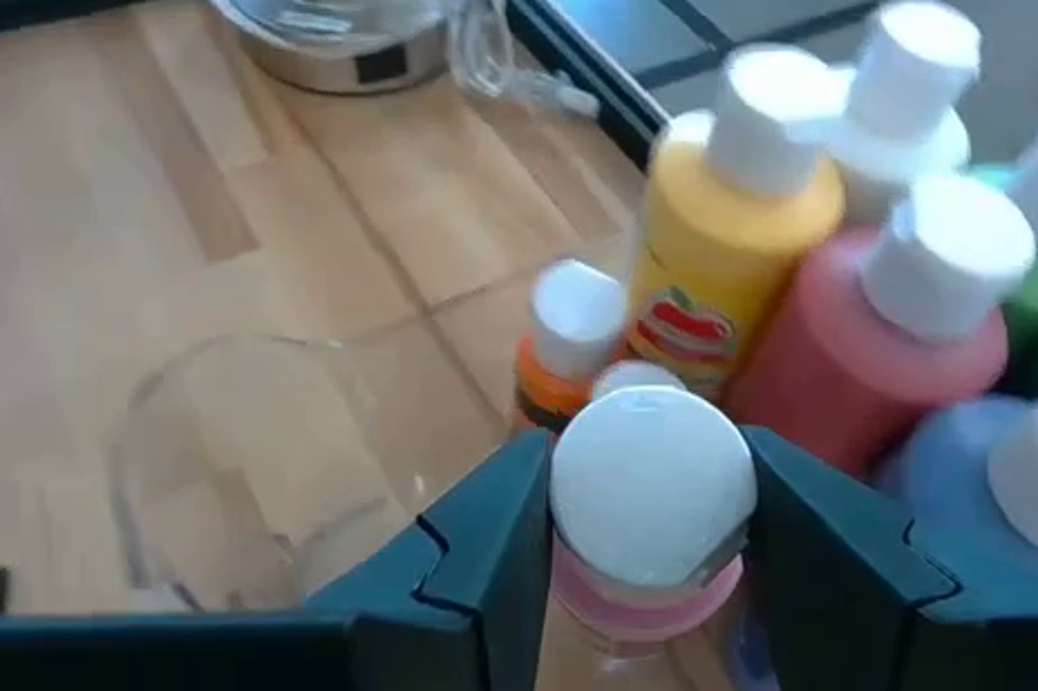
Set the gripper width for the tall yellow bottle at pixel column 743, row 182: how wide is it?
4.4 centimetres, roughly.
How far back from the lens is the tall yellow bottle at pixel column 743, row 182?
Looks like 17.1 centimetres.
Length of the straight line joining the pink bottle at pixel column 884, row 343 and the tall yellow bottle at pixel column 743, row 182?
Close to 4.9 centimetres.
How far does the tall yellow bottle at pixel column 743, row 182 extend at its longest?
Around 9.2 centimetres, longest side.
